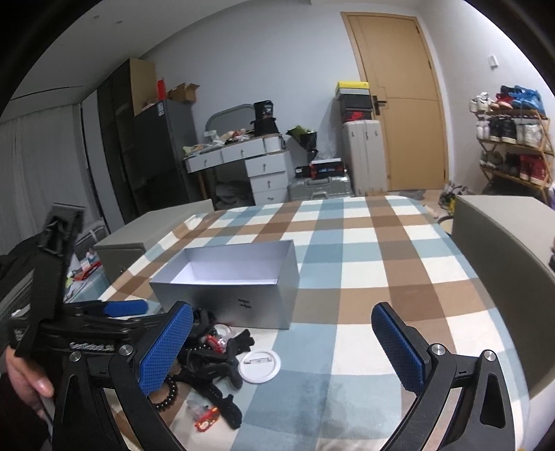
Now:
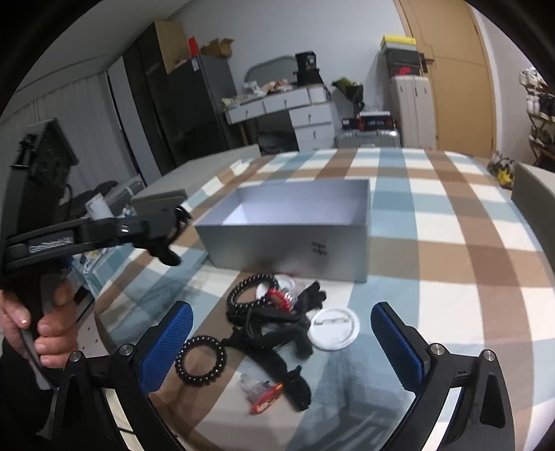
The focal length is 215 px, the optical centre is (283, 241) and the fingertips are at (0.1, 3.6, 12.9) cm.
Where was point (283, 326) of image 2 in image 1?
[219, 364]
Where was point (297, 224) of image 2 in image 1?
[232, 284]
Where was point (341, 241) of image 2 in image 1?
[262, 298]
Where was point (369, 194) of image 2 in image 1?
[292, 254]
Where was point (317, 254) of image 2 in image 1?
[244, 308]
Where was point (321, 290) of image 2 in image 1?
[251, 337]
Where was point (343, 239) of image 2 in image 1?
[263, 296]
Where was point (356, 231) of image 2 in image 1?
[272, 290]
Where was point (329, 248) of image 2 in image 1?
[252, 303]
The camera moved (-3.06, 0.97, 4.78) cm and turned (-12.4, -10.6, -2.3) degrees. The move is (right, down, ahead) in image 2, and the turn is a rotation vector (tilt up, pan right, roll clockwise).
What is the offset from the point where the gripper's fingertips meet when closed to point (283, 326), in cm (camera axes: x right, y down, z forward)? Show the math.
In image 1: (219, 364)
Lens distortion: too large to triangulate
Estimated depth ≈ 15.5 cm
Right of the camera ≈ 0.0 cm
Down from the camera ≈ 6.5 cm
Offset = (right, down, depth) - fingertips = (0.0, 6.5, 15.5) - (0.1, 3.6, 12.9) = (-0.1, 2.9, 2.6) cm
Between the fingers? no
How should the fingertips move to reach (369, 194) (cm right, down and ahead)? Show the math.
In image 1: (292, 254)
Lens distortion: too large to triangulate
Estimated depth ≈ 19.7 cm
Right of the camera ≈ 8.5 cm
Down from the camera ≈ -4.6 cm
Offset = (right, down, depth) - fingertips = (8.5, -4.6, 19.7) - (0.1, 3.6, 12.9) = (8.4, -8.2, 6.8) cm
Between the fingers? no
